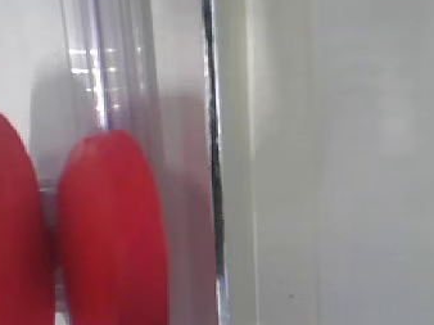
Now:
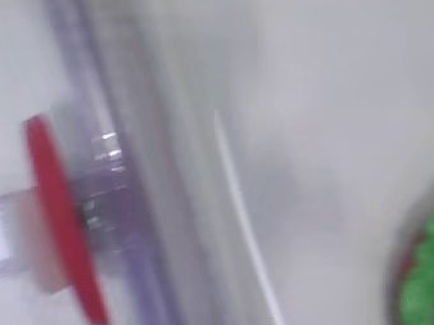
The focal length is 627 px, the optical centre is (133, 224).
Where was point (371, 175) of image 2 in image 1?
out of view
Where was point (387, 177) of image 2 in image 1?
out of view
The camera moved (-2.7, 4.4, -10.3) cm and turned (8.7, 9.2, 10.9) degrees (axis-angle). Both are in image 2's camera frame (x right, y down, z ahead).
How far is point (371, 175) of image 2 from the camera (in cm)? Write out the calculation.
Same point in image 1: out of view, so can't triangulate
Depth: about 27.9 cm
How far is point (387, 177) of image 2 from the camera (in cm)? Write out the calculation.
Same point in image 1: out of view, so can't triangulate
Depth: about 28.0 cm
